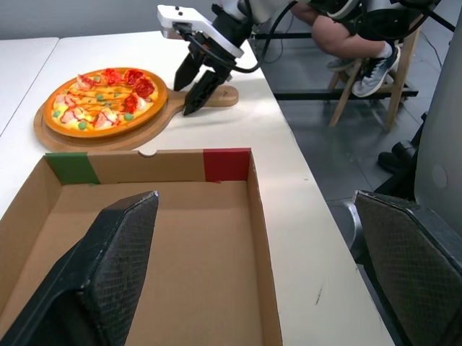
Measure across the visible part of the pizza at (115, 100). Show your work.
Physical size ~ 16.5 cm
Edge pixels: (44, 117), (166, 88)
Size in pixels = sqrt((166 - 44)**2 + (117 - 88)**2) = 125 px
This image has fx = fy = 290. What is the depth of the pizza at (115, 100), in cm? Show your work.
Distance from the camera = focal length * physical size / size in pixels = 290 * 16.5 / 125 = 38.3 cm
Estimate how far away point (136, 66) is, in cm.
50.9
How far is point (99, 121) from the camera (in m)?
0.363
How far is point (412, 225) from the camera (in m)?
0.070
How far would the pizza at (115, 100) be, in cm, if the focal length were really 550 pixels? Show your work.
Distance from the camera = focal length * physical size / size in pixels = 550 * 16.5 / 125 = 72.6 cm
